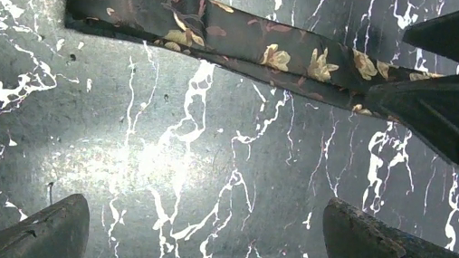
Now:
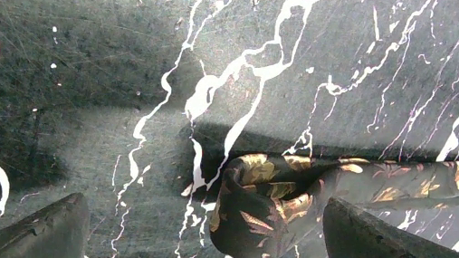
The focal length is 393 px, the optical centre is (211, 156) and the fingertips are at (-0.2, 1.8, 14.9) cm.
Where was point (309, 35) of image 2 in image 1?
[210, 109]
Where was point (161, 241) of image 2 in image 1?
out of view
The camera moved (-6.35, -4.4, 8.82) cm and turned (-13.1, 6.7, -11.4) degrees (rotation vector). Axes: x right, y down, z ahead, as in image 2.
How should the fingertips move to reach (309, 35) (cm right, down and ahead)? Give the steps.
In image 1: (210, 109)
Lens distortion: small
Corrected for the turn = (210, 109) rotated by (13.1, -6.7, 11.4) degrees = (182, 10)
Parallax in x = 182 - 309 = -127 px
Pixels from centre = 182 - 211 = -29 px
Depth = (focal length * move right - pixels from centre * move ahead) / parallax = (393 * (-6.35) - (-29) * 8.82) / (-127) = (-2495.55 - (-255.78)) / (-127) = -2239.77 / (-127) = 17.6 cm
Right of the camera = (x - centre x) * depth / focal length = (309 - 211) * 17.6 / 393 = 4.4 cm
Down from the camera = (y - centre y) * depth / focal length = (35 - 156) * 17.6 / 393 = -5.4 cm
From the fingertips = (right, down, depth) - fingertips = (4.4, -5.4, 17.6) - (-0.2, 1.8, 14.9) = (4.6, -7.2, 2.7) cm
Between the fingers? no
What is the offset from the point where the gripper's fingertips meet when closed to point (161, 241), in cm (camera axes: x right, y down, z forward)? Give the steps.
In image 1: out of view, so can't triangulate
Depth: about 20.3 cm
Right of the camera = (x - centre x) * depth / focal length = (161 - 211) * 20.3 / 393 = -2.6 cm
Down from the camera = (y - centre y) * depth / focal length = (241 - 156) * 20.3 / 393 = 4.4 cm
From the fingertips = (right, down, depth) - fingertips = (-2.6, 4.4, 20.3) - (-0.2, 1.8, 14.9) = (-2.4, 2.6, 5.4) cm
Between the fingers? no
